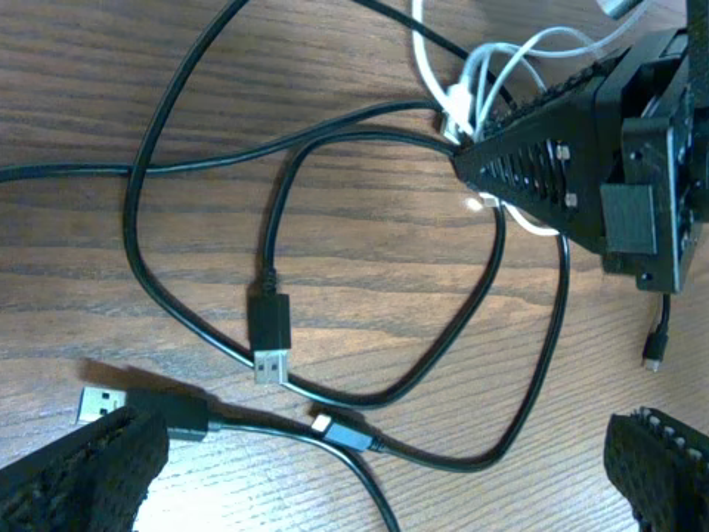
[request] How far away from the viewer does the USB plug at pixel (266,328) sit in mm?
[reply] 187 mm.
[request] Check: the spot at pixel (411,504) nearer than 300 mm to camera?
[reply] Yes.
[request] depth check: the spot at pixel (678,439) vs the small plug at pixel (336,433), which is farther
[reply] The small plug at pixel (336,433).
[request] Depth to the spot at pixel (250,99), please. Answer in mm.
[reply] 195 mm.
